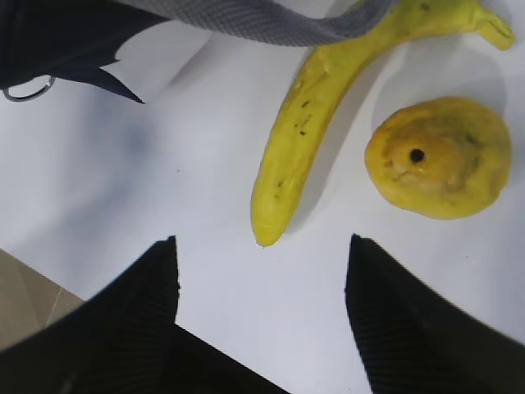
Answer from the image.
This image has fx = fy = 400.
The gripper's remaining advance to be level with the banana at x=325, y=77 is 132 mm.
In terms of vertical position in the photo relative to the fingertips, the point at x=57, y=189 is further up.
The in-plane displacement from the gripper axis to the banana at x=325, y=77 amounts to 39 mm to the right and 33 mm up.
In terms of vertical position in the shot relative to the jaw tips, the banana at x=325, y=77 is further up.
